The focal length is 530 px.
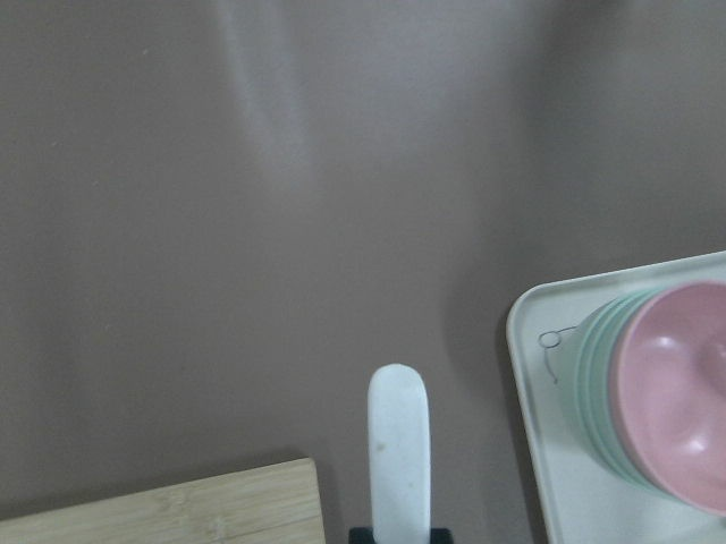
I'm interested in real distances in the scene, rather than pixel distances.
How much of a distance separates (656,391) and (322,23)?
0.355 meters

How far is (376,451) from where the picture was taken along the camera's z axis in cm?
14.2

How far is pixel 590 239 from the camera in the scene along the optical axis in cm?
42.4

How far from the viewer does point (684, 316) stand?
0.340 m

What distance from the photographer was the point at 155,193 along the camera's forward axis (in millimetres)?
352

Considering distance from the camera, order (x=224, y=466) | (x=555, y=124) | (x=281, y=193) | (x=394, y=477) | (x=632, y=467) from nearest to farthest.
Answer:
1. (x=394, y=477)
2. (x=632, y=467)
3. (x=224, y=466)
4. (x=281, y=193)
5. (x=555, y=124)

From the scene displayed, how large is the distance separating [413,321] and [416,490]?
242 millimetres

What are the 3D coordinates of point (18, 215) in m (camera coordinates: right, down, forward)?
(-0.217, -0.037, 0.331)

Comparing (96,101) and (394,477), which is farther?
(96,101)

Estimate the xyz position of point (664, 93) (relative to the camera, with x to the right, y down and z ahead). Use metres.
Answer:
(0.265, -0.161, 0.464)

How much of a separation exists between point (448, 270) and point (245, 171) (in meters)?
0.163

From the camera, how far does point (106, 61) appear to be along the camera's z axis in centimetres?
35.8

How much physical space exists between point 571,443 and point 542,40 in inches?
12.85

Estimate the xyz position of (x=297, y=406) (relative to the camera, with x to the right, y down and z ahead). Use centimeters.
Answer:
(-4.4, 8.8, 35.3)

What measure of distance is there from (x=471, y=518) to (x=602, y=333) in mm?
157

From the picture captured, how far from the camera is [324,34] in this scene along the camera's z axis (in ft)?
1.305

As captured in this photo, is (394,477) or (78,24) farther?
(78,24)

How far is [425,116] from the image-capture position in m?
0.407

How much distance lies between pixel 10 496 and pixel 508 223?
1.234 feet

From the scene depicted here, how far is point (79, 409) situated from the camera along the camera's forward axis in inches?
12.71

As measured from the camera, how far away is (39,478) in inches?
12.28

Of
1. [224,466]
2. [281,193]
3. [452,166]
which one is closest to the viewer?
[224,466]

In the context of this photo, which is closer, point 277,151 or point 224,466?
point 224,466
